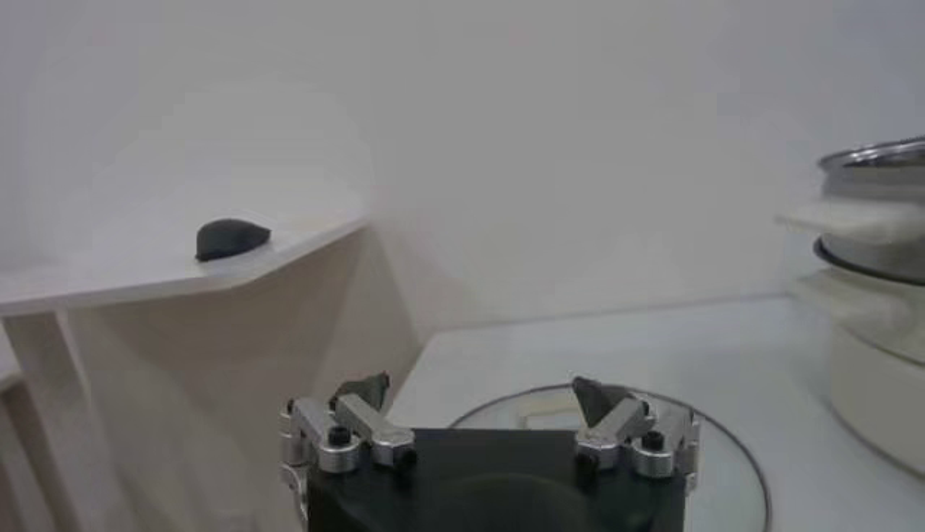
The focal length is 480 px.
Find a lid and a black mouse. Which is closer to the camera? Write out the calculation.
Lid: pixel (730, 498), depth: about 35.9 cm
Black mouse: pixel (229, 237), depth: about 55.0 cm
Depths: 35.9 < 55.0
Closer: lid
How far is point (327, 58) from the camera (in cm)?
68.6
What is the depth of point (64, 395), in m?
0.89
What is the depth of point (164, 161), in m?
0.77
